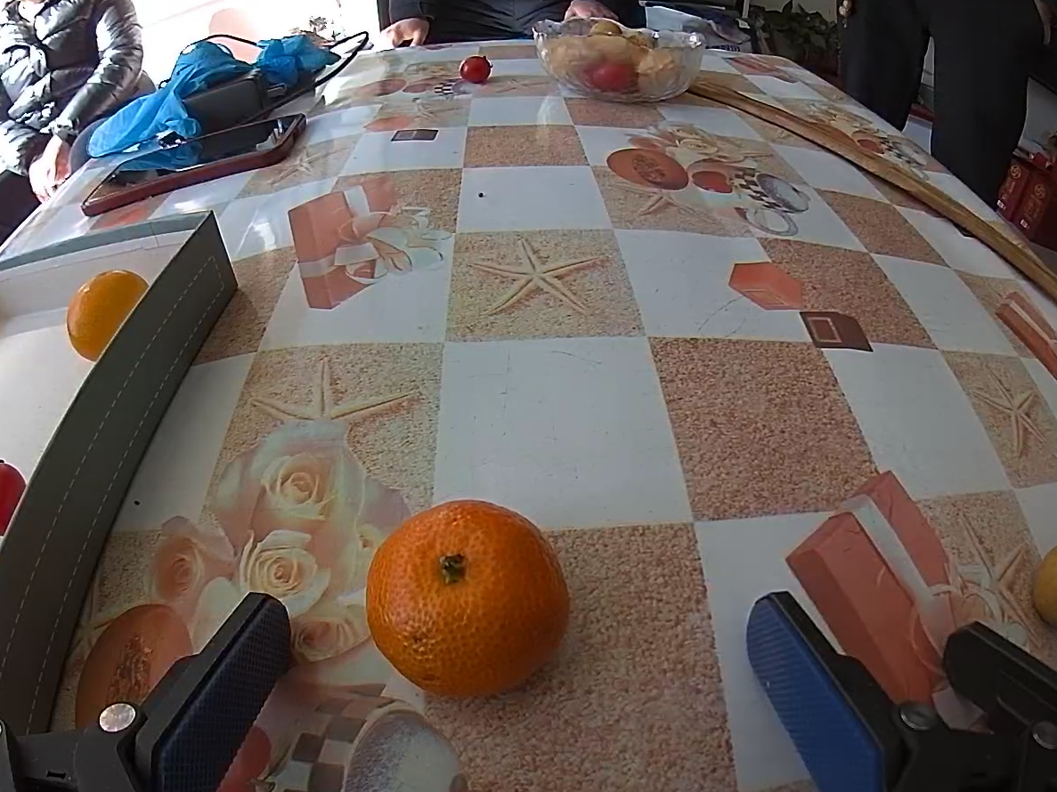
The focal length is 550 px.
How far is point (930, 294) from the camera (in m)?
0.191
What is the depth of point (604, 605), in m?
0.115
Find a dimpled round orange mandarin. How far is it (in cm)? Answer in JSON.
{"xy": [468, 602], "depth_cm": 8.7}
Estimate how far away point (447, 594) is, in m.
0.088
